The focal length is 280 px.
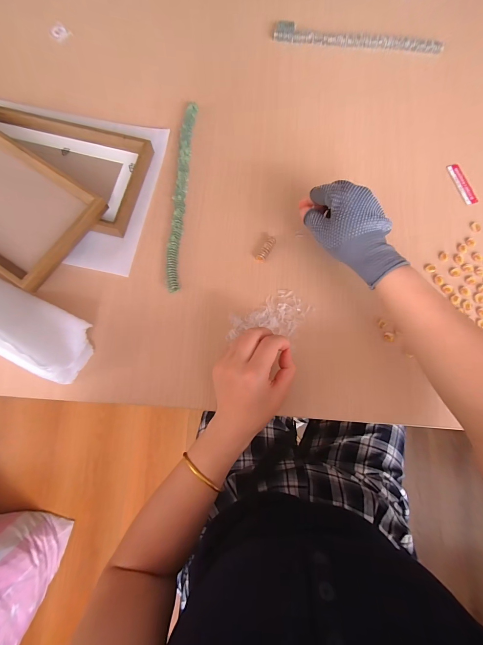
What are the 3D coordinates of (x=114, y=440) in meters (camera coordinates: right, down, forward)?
(-0.449, 0.418, 1.002)

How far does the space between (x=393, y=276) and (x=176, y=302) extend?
0.266 meters

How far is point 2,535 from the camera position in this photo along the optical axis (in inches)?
32.80

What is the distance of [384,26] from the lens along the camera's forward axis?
1.649 ft

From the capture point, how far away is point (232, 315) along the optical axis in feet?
1.247

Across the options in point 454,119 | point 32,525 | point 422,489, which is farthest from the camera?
point 422,489

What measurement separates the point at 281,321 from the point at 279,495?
25.5cm

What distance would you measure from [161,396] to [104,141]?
1.238ft

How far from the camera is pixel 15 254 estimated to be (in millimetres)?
357

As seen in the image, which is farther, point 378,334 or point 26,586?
point 26,586

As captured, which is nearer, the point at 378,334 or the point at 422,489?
the point at 378,334

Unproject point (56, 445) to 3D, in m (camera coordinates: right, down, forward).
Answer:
(-0.644, 0.429, 0.989)

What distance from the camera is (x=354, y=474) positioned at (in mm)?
496

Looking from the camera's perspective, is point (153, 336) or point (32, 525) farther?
point (32, 525)

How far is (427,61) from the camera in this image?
19.24 inches

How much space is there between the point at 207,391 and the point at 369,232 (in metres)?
0.267

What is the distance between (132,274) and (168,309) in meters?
0.071

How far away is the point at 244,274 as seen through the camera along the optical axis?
0.400m

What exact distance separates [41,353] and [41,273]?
0.100 m

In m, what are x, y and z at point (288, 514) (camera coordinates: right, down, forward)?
(0.060, 0.243, 0.358)

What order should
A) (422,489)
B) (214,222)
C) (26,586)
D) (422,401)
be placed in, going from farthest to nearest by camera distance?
(422,489) → (26,586) → (214,222) → (422,401)

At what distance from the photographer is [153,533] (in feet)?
1.042

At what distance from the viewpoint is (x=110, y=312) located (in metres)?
0.375
